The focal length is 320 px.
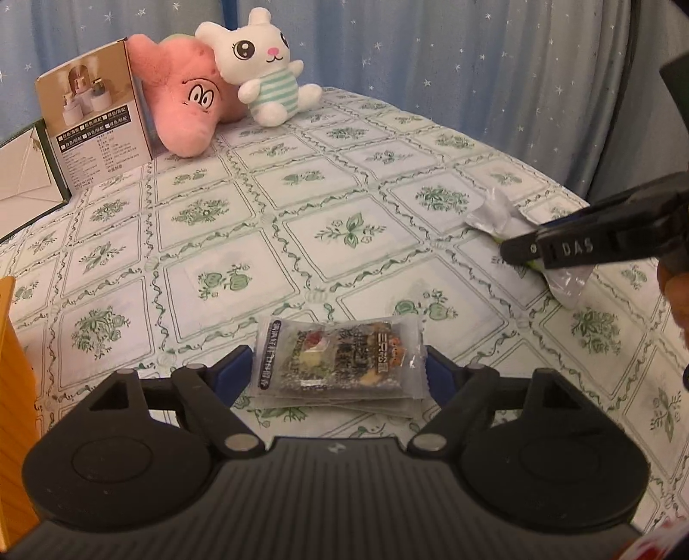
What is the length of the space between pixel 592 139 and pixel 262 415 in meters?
1.271

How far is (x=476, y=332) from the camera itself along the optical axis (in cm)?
17.6

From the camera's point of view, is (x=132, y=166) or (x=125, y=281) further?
(x=132, y=166)

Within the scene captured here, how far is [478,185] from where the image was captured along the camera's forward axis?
0.978ft

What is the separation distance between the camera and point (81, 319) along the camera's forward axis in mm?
182

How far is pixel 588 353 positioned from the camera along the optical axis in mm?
157

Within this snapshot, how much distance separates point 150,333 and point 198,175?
20.1 centimetres

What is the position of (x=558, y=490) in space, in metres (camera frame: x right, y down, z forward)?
(0.040, 0.039, 0.038)

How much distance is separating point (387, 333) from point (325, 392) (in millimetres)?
39

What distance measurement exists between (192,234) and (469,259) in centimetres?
21.6

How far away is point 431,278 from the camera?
20.8cm

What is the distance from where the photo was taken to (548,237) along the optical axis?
14.4 cm

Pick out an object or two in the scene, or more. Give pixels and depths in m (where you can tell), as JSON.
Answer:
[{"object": "pink star plush", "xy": [185, 112], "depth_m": 0.333}, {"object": "white bunny plush", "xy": [267, 65], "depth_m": 0.354}, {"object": "brown product box", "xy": [95, 125], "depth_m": 0.295}, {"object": "white envelope box", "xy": [26, 172]}, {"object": "clear snack packet", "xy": [340, 362]}]

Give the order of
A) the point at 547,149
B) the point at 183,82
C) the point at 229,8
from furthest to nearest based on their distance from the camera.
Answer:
the point at 547,149 → the point at 229,8 → the point at 183,82

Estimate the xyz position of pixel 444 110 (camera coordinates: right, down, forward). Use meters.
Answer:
(0.281, -0.422, 0.735)

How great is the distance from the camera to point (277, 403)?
0.487 ft

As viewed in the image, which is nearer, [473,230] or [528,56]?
[473,230]

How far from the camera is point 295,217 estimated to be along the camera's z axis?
255mm
